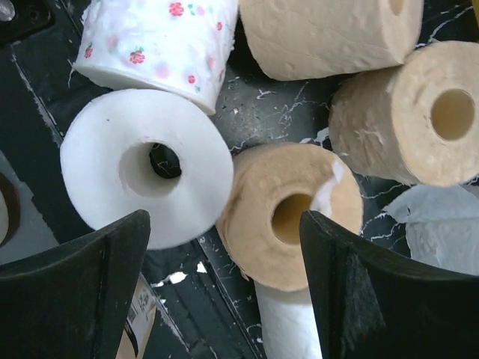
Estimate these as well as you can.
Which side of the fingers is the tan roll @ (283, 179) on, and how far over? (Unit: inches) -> 1.6 right
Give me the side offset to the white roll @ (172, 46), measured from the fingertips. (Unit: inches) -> 1.4 left
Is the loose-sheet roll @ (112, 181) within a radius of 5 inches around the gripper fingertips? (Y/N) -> Y
